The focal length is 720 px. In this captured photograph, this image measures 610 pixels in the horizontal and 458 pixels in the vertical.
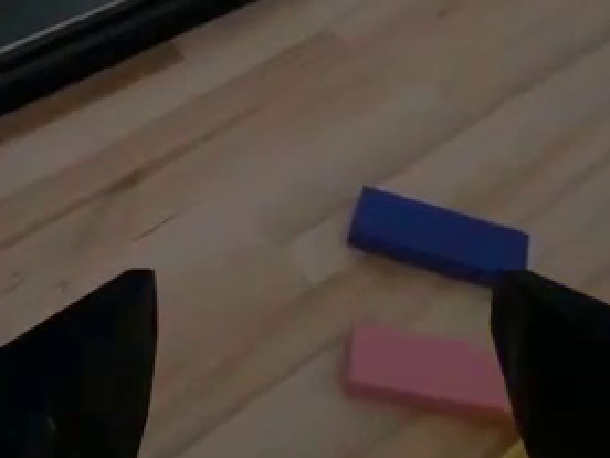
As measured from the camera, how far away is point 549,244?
13.36 inches

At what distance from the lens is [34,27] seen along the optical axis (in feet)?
4.98

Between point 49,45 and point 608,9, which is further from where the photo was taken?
point 608,9

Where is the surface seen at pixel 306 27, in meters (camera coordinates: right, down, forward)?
(0.000, -0.112, 0.392)

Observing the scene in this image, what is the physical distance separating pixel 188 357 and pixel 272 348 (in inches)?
1.36

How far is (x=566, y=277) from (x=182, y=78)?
209 mm

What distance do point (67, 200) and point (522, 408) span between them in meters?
0.26

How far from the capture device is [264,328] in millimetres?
302

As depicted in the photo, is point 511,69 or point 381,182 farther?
point 511,69

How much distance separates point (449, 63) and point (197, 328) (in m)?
0.20

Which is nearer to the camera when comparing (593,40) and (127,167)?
(127,167)

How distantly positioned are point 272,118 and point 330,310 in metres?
0.11

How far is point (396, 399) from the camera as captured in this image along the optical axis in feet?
0.95

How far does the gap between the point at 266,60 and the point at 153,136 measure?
0.08 m

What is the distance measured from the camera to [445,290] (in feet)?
1.05

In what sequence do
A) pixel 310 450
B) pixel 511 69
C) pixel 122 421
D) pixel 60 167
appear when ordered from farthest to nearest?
pixel 511 69
pixel 60 167
pixel 310 450
pixel 122 421

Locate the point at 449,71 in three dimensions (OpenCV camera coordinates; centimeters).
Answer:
(7.8, -8.5, 38.7)

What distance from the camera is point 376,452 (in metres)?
0.28

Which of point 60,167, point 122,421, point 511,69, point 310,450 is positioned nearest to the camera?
point 122,421

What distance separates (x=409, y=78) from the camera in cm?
38.2

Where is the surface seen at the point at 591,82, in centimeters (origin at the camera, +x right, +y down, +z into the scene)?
(15.6, -8.0, 39.5)

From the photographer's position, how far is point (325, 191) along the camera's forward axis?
1.114ft

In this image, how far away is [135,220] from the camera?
319mm
